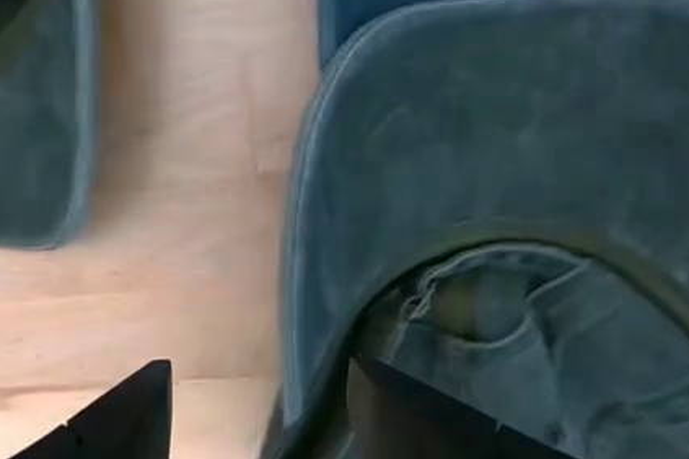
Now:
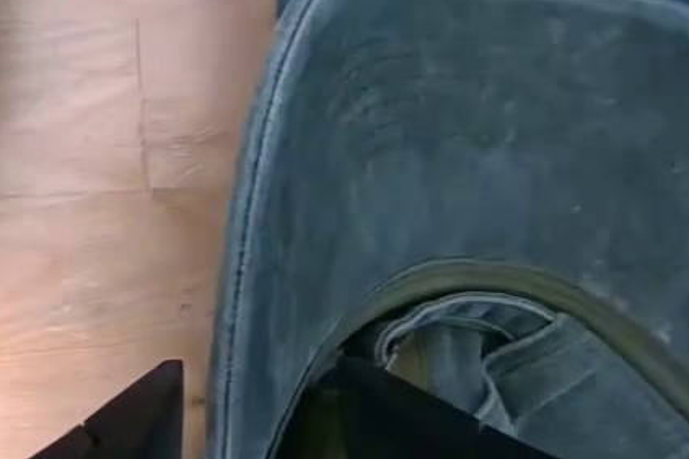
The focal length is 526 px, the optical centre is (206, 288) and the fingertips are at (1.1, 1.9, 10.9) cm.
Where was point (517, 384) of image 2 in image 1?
[554, 315]
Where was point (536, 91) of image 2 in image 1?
[562, 79]
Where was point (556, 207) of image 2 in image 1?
[582, 172]
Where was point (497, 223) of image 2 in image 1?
[525, 189]
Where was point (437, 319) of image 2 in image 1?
[479, 264]
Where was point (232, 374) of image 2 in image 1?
[292, 307]
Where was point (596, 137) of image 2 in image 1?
[620, 113]
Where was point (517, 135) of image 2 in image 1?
[543, 117]
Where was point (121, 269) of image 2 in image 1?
[238, 230]
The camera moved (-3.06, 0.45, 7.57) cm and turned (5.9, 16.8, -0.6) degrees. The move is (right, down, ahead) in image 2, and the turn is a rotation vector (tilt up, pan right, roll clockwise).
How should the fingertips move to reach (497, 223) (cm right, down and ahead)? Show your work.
In image 1: (525, 189)
Lens distortion: small
With the camera's turn undone = (525, 189) rotated by (-5.9, -16.8, 0.6) degrees = (339, 255)
Disparity in x = 339 - 497 = -158 px
Pixels from centre = 339 - 206 = 133 px
Depth = (focal length * move right - pixels from centre * move ahead) / disparity = (526 * (-3.06) - 133 * 7.57) / (-158) = (-1609.56 - 1006.81) / (-158) = -2616.37 / (-158) = 16.6 cm
Right of the camera = (x - centre x) * depth / focal length = (497 - 206) * 16.6 / 526 = 9.2 cm
Down from the camera = (y - centre y) * depth / focal length = (223 - 288) * 16.6 / 526 = -2.1 cm
From the fingertips = (right, down, depth) - fingertips = (9.2, -2.1, 16.6) - (1.1, 1.9, 10.9) = (8.1, -4.0, 5.7) cm
Between the fingers? no
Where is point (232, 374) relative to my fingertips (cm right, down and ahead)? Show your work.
In image 1: (292, 307)
Lens distortion: small
With the camera's turn undone = (292, 307) rotated by (-5.9, -16.8, 0.6) degrees = (136, 362)
Disparity in x = 136 - 232 = -96 px
Pixels from centre = 136 - 206 = -70 px
Depth = (focal length * move right - pixels from centre * move ahead) / disparity = (526 * (-3.06) - (-70) * 7.57) / (-96) = (-1609.56 - (-529.9)) / (-96) = -1079.66 / (-96) = 11.2 cm
Right of the camera = (x - centre x) * depth / focal length = (232 - 206) * 11.2 / 526 = 0.6 cm
Down from the camera = (y - centre y) * depth / focal length = (374 - 288) * 11.2 / 526 = 1.8 cm
From the fingertips = (right, down, depth) - fingertips = (0.6, 1.8, 11.2) - (1.1, 1.9, 10.9) = (-0.5, -0.1, 0.3) cm
Between the fingers? yes
